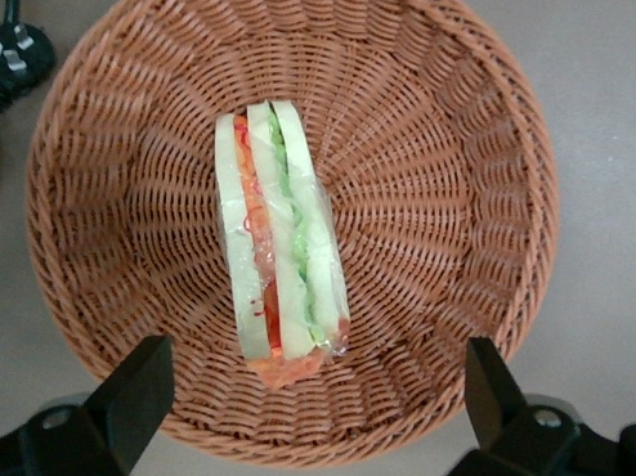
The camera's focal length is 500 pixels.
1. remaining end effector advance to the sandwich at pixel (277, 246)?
7.4 cm.
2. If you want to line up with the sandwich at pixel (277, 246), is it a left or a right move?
Left.
